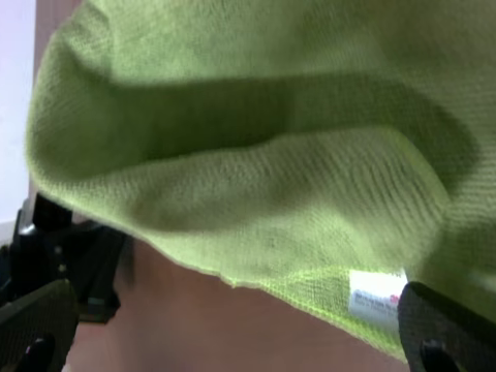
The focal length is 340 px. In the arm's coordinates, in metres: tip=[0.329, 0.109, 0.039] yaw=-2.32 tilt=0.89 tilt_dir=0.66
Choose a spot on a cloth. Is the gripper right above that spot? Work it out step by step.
Cloth: pixel (403, 140)
Going straight down, the gripper lands at: (315, 265)
Offset right in the picture ≈ 0.019 m
Offset up in the picture ≈ 0.045 m
Picture right, in the arm's axes = (cos(yaw), sin(yaw)) = (cos(-2.32), sin(-2.32)) = (-0.681, -0.732)
Picture up, in the arm's axes = (-sin(yaw), cos(yaw)) = (0.732, -0.681)
Move = offset right * picture right + offset up * picture up = 0.019 * (-0.681, -0.732) + 0.045 * (0.732, -0.681) = (0.020, -0.045) m
Goal = tip + move = (0.329, 0.109) + (0.020, -0.045) = (0.349, 0.064) m
Distance to move = sqrt(0.020^2 + (-0.045)^2) = 0.049 m
Lined up (within 0.02 m)? 0.049 >= 0.02, so no
